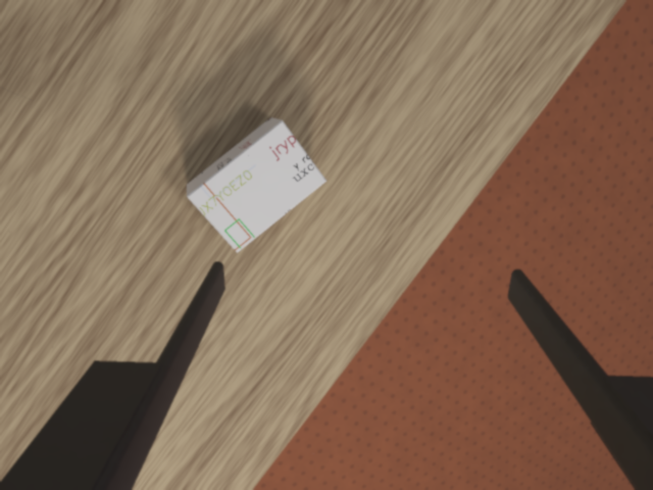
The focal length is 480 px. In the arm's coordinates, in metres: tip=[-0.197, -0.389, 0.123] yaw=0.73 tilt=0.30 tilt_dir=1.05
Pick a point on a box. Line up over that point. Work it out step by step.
Box: pixel (255, 184)
Spot straight below the gripper: (276, 187)
Gap right in the picture ≈ -0.011 m
Gap up in the picture ≈ 0.002 m
Picture right, in the arm's axes = (cos(yaw), sin(yaw)) = (cos(0.73), sin(0.73)) = (0.745, 0.667)
Picture up, in the arm's axes = (-sin(yaw), cos(yaw)) = (-0.667, 0.745)
Move = gap right × picture right + gap up × picture up = -0.011 × (0.745, 0.667) + 0.002 × (-0.667, 0.745) = (-0.010, -0.006) m
New position = tip + move = (-0.197, -0.389) + (-0.010, -0.006) = (-0.207, -0.395) m
Distance to move = √((-0.010)² + (-0.006)²) = 0.012 m
Lined up to begin with (within 0.02 m)? 0.012 < 0.02, so yes
